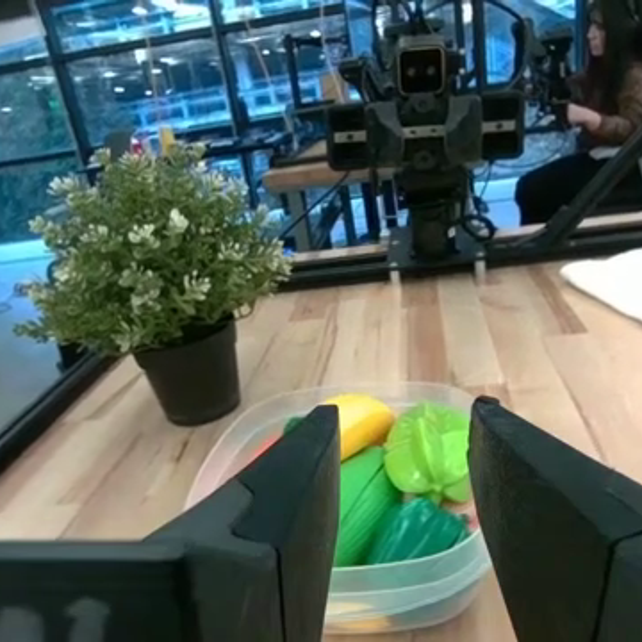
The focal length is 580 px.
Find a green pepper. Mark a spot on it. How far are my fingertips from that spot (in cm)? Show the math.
Where the fingertips would meet: pixel (399, 428), depth ≈ 11.0 cm
Green pepper: pixel (421, 528), depth ≈ 26.8 cm
Ahead = object depth - fingertip depth = 26.8 - 11.0 = 15.8 cm
Right of the fingertips ≈ 2.5 cm
Down from the fingertips ≈ 7.5 cm
Total distance = √(ahead² + right² + down²) = √(15.8² + 2.5² + 7.5²) = 17.7 cm
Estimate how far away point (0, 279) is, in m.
4.246
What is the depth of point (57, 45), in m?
3.707
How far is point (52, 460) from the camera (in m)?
0.463
